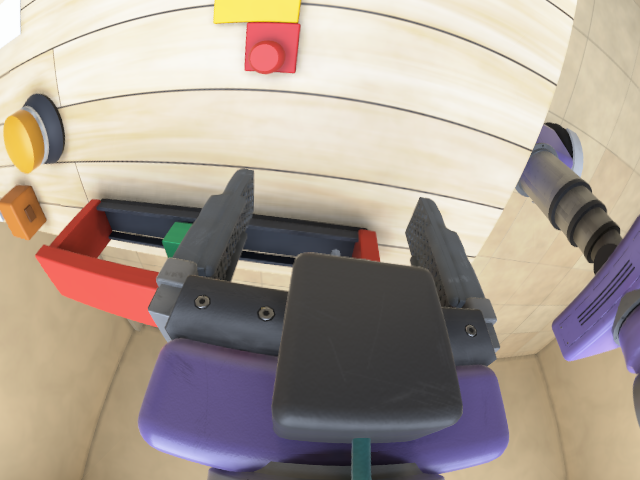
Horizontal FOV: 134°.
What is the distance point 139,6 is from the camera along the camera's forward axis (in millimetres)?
181

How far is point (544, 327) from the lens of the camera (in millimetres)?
2008

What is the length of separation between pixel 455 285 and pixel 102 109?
1.451 feet

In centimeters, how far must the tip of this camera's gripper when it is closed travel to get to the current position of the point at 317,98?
17.3

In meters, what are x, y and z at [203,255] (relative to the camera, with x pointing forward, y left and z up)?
(0.093, 0.042, -0.006)

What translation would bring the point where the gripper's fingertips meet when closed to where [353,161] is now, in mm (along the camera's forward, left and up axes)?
(160, -31, 72)

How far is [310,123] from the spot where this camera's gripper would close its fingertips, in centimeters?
17.2

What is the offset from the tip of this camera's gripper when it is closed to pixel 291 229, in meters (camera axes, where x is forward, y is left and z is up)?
(0.193, 0.045, -0.008)

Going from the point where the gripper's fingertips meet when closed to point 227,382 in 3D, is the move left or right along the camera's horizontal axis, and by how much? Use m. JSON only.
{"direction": "left", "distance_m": 0.029}

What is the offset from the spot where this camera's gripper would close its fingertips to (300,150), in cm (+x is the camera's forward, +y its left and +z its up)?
(15.4, 3.2, 8.4)

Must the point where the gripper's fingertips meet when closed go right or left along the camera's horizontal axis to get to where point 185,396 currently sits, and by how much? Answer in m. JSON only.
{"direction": "left", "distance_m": 0.038}

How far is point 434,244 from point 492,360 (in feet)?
0.21

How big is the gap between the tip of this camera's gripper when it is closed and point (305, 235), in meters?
0.20

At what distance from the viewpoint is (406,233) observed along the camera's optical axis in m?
0.16

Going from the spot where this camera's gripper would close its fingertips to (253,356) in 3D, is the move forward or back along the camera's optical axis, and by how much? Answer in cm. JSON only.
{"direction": "back", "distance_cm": 9.7}

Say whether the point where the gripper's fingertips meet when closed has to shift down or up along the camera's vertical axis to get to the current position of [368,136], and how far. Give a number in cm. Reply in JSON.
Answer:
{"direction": "up", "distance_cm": 9.7}

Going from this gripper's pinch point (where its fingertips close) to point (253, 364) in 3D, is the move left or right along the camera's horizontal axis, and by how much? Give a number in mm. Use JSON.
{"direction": "left", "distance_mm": 24}

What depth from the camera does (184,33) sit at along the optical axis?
21.4cm

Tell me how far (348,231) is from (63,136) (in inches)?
19.08

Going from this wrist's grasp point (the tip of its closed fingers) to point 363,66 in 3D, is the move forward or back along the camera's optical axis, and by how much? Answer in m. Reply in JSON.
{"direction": "forward", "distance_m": 0.085}
